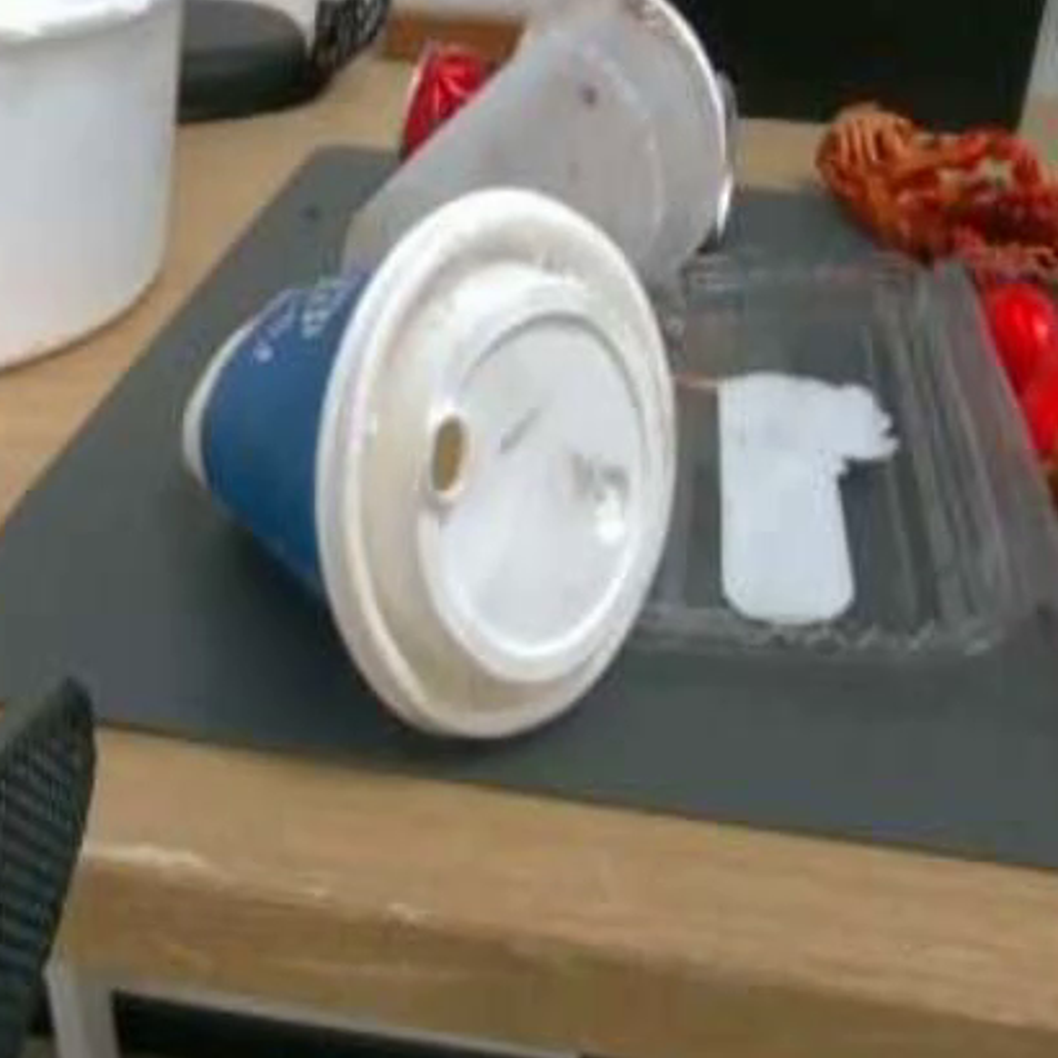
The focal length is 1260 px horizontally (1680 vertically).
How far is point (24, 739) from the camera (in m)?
0.102
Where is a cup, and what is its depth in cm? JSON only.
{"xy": [607, 122], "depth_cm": 41.5}
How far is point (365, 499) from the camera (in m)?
0.243
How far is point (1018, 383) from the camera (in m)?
0.408
